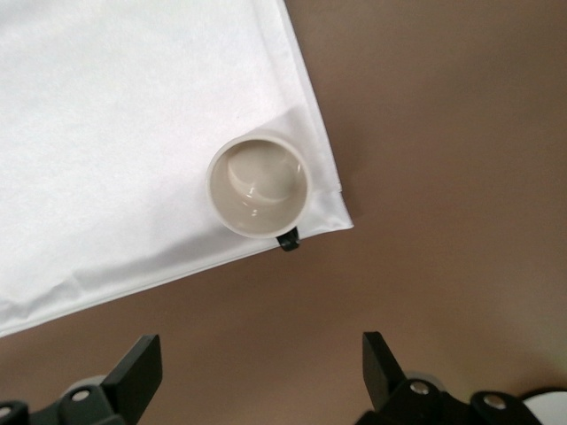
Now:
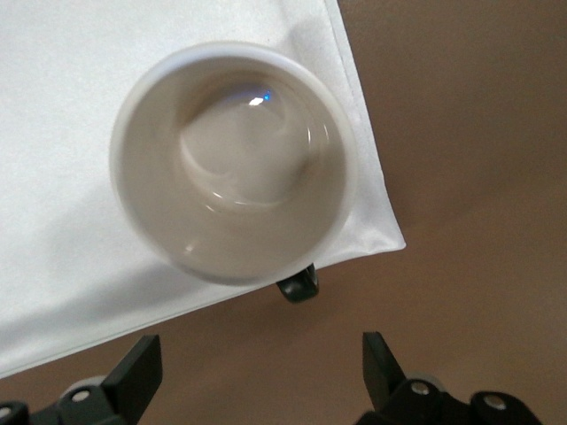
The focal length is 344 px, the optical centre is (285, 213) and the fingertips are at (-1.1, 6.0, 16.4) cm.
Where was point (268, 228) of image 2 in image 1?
[274, 213]
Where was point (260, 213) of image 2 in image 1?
[270, 205]
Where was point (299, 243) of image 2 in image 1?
[289, 218]
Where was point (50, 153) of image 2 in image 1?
[156, 170]
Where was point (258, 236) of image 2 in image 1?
[269, 217]
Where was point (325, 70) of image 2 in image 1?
[306, 130]
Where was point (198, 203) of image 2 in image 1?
[237, 199]
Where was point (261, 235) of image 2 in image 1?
[271, 216]
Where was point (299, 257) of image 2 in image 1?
[287, 224]
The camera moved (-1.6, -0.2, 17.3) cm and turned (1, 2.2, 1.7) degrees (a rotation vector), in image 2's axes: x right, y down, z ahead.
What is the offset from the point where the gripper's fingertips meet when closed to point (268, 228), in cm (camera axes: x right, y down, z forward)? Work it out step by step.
In image 1: (274, 213)
Lens distortion: small
Corrected for the turn = (274, 213) rotated by (-1, -2.2, -1.7) degrees = (261, 220)
Shift in y = 220 − 228 = -8 px, too small to triangulate
Estimated depth ≈ 19.8 cm
Right of the camera = (x − centre x) × depth / focal length = (268 − 285) × 19.8 / 344 = -1.0 cm
Down from the camera = (y − centre y) × depth / focal length = (228 − 213) × 19.8 / 344 = 0.9 cm
From the fingertips = (right, down, depth) − fingertips = (-1.0, 0.9, 19.8) − (-1.1, 6.0, 16.4) = (0.1, -5.1, 3.4) cm
Between the fingers? no
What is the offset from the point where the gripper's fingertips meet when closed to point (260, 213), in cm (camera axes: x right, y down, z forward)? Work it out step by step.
In image 1: (270, 205)
Lens distortion: small
Corrected for the turn = (270, 205) rotated by (-1, -2.2, -1.7) degrees = (257, 212)
Shift in x = 257 − 260 = -3 px, too small to triangulate
Estimated depth ≈ 21.8 cm
Right of the camera = (x − centre x) × depth / focal length = (260 − 285) × 21.8 / 344 = -1.6 cm
Down from the camera = (y − centre y) × depth / focal length = (213 − 213) × 21.8 / 344 = 0.0 cm
From the fingertips = (right, down, depth) − fingertips = (-1.6, 0.0, 21.8) − (-1.1, 6.0, 16.4) = (-0.5, -6.0, 5.4) cm
Between the fingers? no
